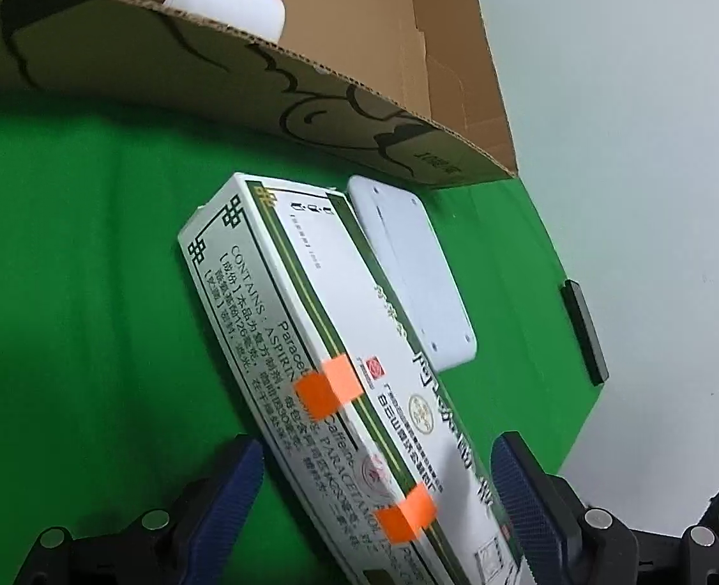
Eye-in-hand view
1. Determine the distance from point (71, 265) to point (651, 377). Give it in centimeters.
roughly 70.7cm
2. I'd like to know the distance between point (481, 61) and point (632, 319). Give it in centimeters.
Roughly 49.0cm in a straight line.
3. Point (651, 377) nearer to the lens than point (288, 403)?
No.
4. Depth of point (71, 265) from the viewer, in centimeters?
9.6cm from the camera.
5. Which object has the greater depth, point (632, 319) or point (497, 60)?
Point (497, 60) is the farther one.
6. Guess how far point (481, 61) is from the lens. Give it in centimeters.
I'd say 27.3cm.
